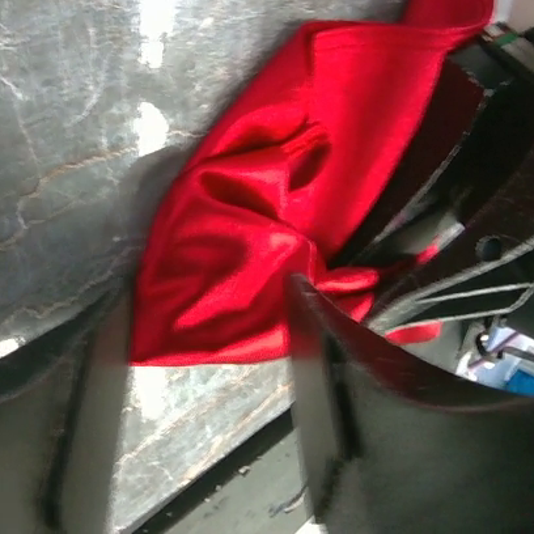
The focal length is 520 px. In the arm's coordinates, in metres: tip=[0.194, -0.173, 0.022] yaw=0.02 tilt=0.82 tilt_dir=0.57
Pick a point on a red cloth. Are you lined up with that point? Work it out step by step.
Red cloth: at (275, 190)
Going straight down, the gripper lands at: (208, 285)
Error right in the image ≈ 0.029 m
Error up in the image ≈ 0.021 m
Image right, in the arm's axes = (cos(yaw), sin(yaw)) = (cos(0.02), sin(0.02)) = (1.000, 0.020)
Image up, in the arm's axes = (-sin(yaw), cos(yaw)) = (-0.020, 1.000)
Move = error right · image right + error up · image up = 0.029 · (1.000, 0.020) + 0.021 · (-0.020, 1.000) = (0.029, 0.022) m
Goal = tip + move = (0.194, -0.173) + (0.029, 0.022) = (0.223, -0.151) m
Distance to move = √(0.029² + 0.022²) = 0.036 m
Lined up (within 0.02 m)? 0.036 ≥ 0.02, so no
